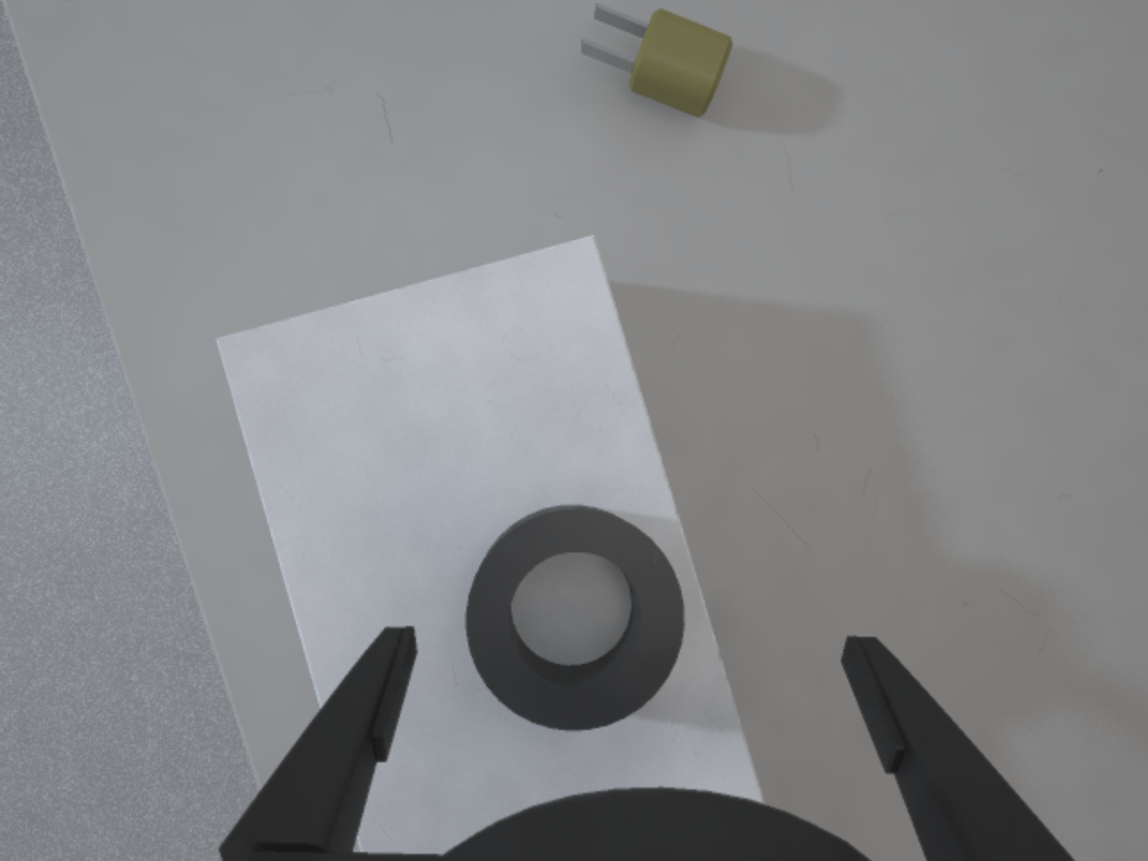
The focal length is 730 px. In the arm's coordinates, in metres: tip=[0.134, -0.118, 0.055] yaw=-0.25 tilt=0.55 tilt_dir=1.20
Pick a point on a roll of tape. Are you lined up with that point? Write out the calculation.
Roll of tape: at (601, 677)
Where the gripper would land: (604, 599)
Error right in the image ≈ -0.002 m
Error up in the image ≈ -0.016 m
Image right, in the arm's axes = (cos(yaw), sin(yaw)) = (cos(-0.25), sin(-0.25)) = (0.969, -0.247)
Image up, in the arm's axes = (-sin(yaw), cos(yaw)) = (0.247, 0.969)
Move = error right * image right + error up * image up = -0.002 * (0.969, -0.247) + (-0.016) * (0.247, 0.969) = (-0.006, -0.015) m
New position = tip + move = (0.134, -0.118) + (-0.006, -0.015) = (0.128, -0.133) m
Length of the move = sqrt((-0.006)^2 + (-0.015)^2) = 0.016 m
Lined up (within 0.02 m)? 0.016 < 0.02, so yes
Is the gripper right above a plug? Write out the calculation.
Plug: at (668, 58)
Where the gripper would land: (604, 599)
Error right in the image ≈ 0.020 m
Error up in the image ≈ 0.164 m
Image right, in the arm's axes = (cos(yaw), sin(yaw)) = (cos(-0.25), sin(-0.25)) = (0.969, -0.247)
Image up, in the arm's axes = (-sin(yaw), cos(yaw)) = (0.247, 0.969)
Move = error right * image right + error up * image up = 0.020 * (0.969, -0.247) + 0.164 * (0.247, 0.969) = (0.060, 0.154) m
New position = tip + move = (0.134, -0.118) + (0.060, 0.154) = (0.194, 0.036) m
Length of the move = sqrt(0.060^2 + 0.154^2) = 0.165 m
Lined up (within 0.02 m)? 0.165 >= 0.02, so no
